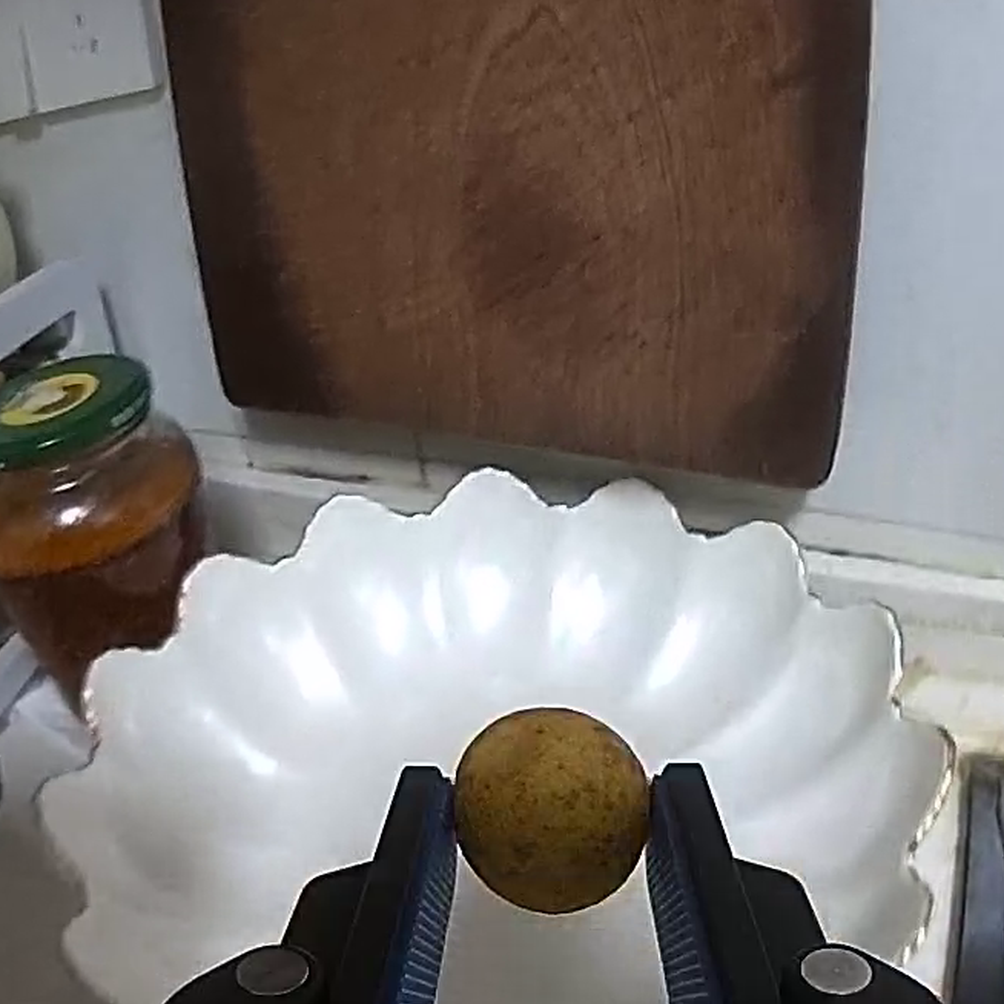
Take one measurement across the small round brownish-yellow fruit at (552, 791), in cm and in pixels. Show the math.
Physical size ~ 2.7 cm
Edges: (552, 708), (552, 915)
Apparent size = 915 - 708 = 207 px
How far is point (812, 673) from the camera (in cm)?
33.2
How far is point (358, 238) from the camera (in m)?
0.346
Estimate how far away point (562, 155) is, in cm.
30.1
